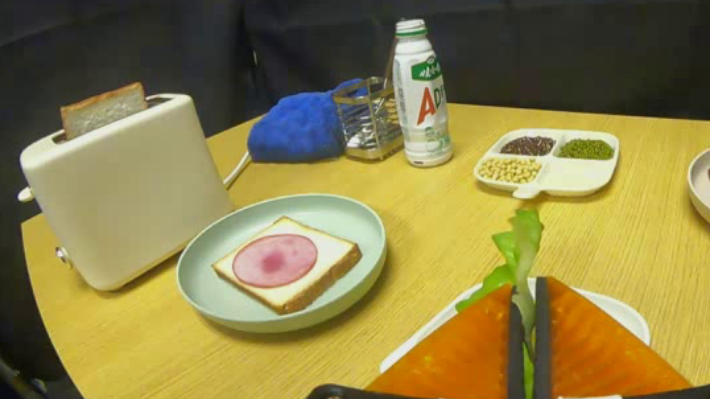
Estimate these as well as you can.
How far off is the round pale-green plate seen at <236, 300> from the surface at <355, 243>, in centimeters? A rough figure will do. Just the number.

13

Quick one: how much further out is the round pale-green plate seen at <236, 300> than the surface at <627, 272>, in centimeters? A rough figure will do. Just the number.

8

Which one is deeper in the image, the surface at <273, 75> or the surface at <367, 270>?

surface at <273, 75>

